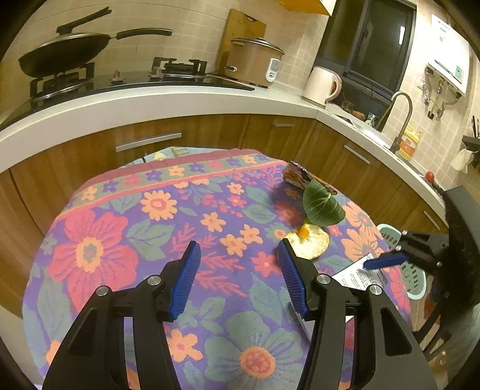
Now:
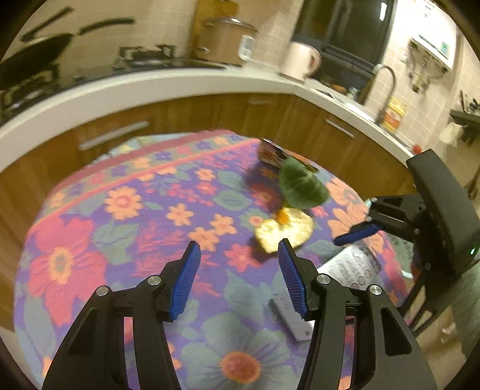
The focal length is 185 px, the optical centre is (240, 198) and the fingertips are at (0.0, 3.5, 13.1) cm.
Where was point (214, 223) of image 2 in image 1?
[242, 232]
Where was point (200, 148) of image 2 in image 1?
[231, 165]
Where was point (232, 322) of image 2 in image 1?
[253, 320]
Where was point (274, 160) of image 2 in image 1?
[298, 181]
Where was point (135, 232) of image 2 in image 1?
[170, 233]
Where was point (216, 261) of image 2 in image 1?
[243, 265]
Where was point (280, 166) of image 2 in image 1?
[303, 187]
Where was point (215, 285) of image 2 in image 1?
[241, 286]
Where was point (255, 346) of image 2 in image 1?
[272, 343]
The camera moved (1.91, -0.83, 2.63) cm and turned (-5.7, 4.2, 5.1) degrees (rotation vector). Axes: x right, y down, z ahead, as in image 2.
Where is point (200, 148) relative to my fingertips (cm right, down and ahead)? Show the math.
Match in image 1: (231, 165)
Lens distortion: too large to triangulate
Depth by eye: about 30.3 cm
Right of the camera: about -6.7 cm
Down from the camera: about -8.5 cm
Offset = (right, down, depth) - fingertips = (-6.7, -8.5, 30.3) - (0.0, 3.5, 13.1) = (-6.7, -12.0, 17.2) cm
If I closed now, would that point be between the fingertips? no
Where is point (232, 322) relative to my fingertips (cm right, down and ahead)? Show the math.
Match in image 1: (253, 320)
Lens distortion: noticeable, but triangulation still works here
With the camera's turn undone = (253, 320) rotated by (5.7, -4.2, -5.1) degrees = (248, 294)
Parallax in y = 294 - 322 = -28 px
Pixels from centre = 294 - 198 = 96 px
Depth = (focal length * move down - pixels from centre * move ahead) / parallax = (185 * (-0.83) - 96 * 2.63) / (-28) = (-153.55 - 252.48) / (-28) = -406.03 / (-28) = 14.5 cm
Right of the camera: about -0.7 cm
Down from the camera: about 11.7 cm
Offset = (right, down, depth) - fingertips = (-0.7, 11.7, 14.5) - (0.0, 3.5, 13.1) = (-0.7, 8.2, 1.4) cm
If I closed now, would that point be between the fingertips? no
